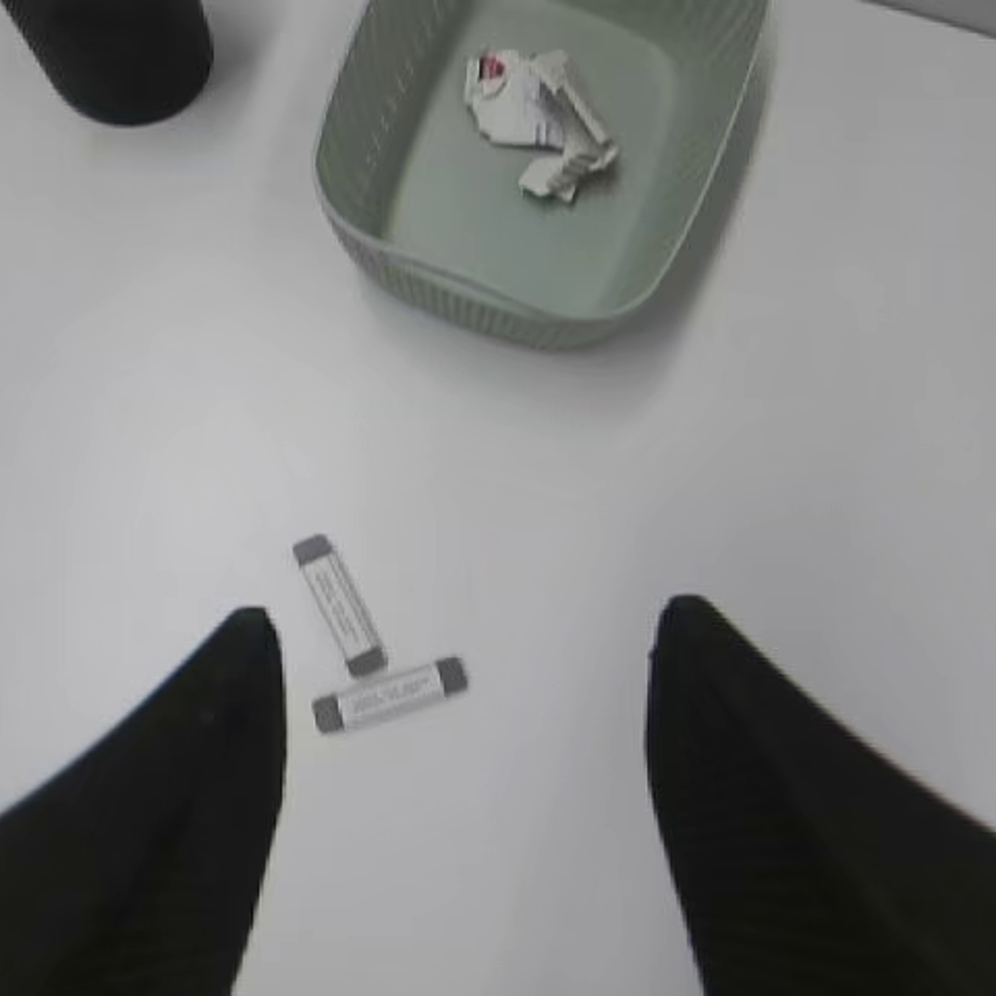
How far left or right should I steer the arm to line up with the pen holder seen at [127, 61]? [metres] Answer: Left: 0.139 m
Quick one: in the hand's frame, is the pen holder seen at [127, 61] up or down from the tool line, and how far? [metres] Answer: Up: 0.047 m
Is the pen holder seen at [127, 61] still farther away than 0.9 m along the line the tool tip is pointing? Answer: No
